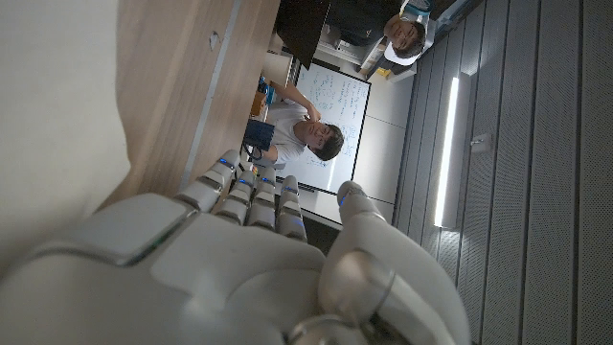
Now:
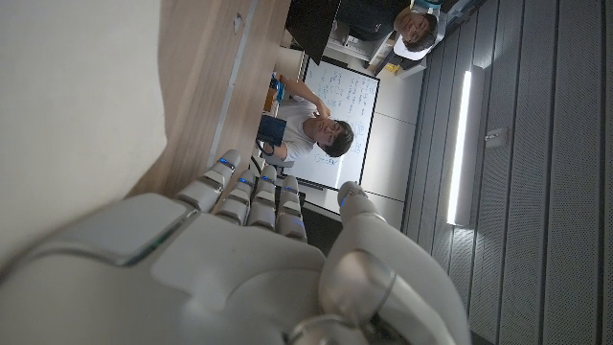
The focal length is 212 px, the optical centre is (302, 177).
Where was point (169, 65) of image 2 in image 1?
[134, 91]
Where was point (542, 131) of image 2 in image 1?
[524, 138]
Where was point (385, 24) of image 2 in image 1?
[376, 30]
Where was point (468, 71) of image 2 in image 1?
[456, 77]
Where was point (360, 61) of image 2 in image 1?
[352, 65]
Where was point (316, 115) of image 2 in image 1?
[307, 118]
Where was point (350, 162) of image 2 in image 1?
[341, 165]
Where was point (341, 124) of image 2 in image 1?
[331, 127]
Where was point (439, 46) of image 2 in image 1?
[428, 52]
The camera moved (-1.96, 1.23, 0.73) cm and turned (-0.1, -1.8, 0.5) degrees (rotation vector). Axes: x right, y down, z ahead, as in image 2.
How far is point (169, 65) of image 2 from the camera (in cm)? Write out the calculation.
Same point in image 1: (134, 91)
Lens distortion: small, but non-square pixels can throw off triangulation
Depth by eye ≈ 12.0 cm
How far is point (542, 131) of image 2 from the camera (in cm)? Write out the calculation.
Same point in image 1: (524, 138)
Lens distortion: small
With the camera's turn undone = (524, 138) rotated by (0.1, 1.8, -0.5) degrees = (538, 134)
Parallax in x = 538 − 542 = -4 px, too small to triangulate
Depth by eye ≈ 127.9 cm
